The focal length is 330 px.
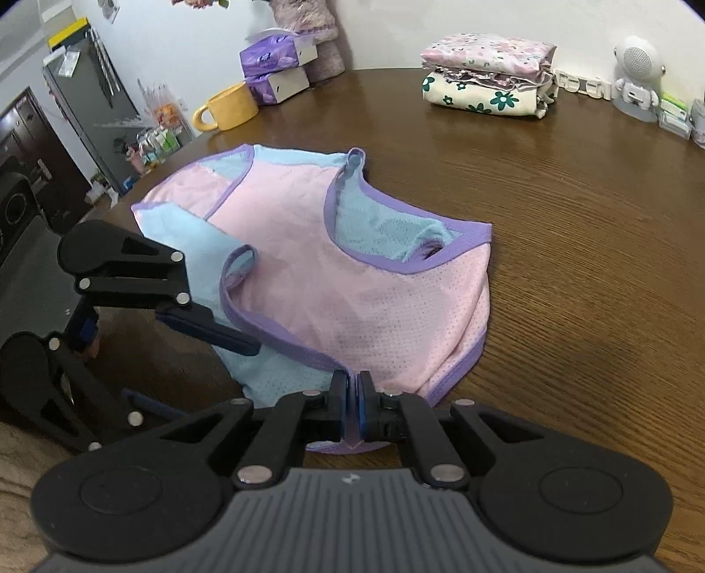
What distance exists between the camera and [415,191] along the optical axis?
28.3cm

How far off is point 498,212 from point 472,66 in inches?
9.13

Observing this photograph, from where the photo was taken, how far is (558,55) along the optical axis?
0.357 meters

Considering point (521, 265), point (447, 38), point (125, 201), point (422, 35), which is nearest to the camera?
point (521, 265)

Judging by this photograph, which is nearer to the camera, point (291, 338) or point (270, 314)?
point (291, 338)

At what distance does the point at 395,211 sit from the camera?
263 mm

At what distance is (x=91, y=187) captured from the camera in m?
2.707

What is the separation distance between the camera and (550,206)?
0.230m

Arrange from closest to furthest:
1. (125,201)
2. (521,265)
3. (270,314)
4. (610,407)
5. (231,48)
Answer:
(610,407)
(521,265)
(270,314)
(125,201)
(231,48)

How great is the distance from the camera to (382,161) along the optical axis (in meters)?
0.331

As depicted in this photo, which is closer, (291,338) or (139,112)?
(291,338)

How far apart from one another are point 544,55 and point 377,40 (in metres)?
0.454

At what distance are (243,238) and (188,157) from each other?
0.422 m

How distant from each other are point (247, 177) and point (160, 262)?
263 millimetres

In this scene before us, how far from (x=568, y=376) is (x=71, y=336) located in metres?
0.274

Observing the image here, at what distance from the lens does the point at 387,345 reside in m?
0.192

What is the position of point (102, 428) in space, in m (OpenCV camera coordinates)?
(-0.119, 0.062, 0.114)

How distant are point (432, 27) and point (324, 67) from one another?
0.270 m

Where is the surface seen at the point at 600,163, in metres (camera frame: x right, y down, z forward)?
(0.258, -0.141, 0.248)

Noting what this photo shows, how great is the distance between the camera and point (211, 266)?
11.33 inches

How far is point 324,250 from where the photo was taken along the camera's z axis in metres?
0.253

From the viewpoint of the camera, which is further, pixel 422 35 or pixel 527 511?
pixel 422 35

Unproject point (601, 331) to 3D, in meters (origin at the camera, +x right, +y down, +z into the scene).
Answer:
(0.153, 0.020, 0.159)
